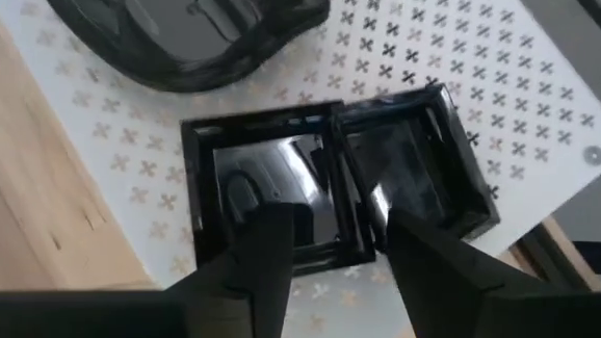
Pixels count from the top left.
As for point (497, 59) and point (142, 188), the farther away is point (497, 59).
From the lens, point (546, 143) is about 15.5 cm away.
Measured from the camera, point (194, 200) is 12.3 cm away.
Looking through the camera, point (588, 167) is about 15.4 cm away.
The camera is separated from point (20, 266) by 25.6 cm.
